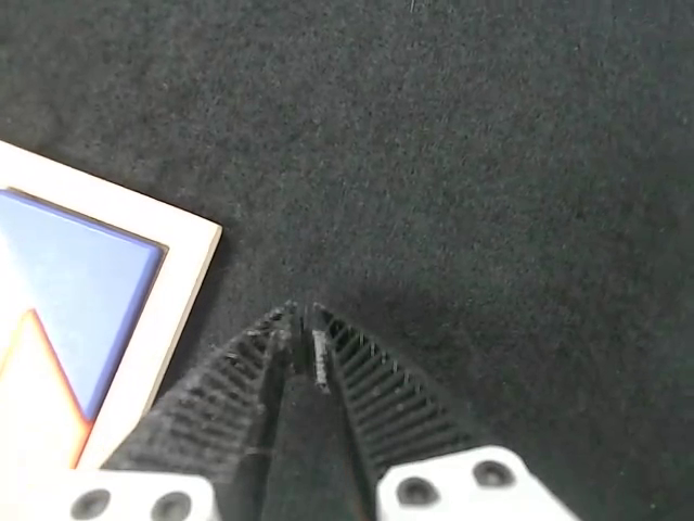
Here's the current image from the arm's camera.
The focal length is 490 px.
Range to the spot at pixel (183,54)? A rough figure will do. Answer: 144 mm
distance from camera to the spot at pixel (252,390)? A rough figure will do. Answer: 98 mm
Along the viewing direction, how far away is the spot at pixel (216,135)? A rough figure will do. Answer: 144 mm
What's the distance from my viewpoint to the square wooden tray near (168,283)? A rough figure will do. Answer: 134 mm
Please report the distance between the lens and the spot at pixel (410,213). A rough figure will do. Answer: 148 mm
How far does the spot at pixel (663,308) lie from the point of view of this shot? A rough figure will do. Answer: 154 mm
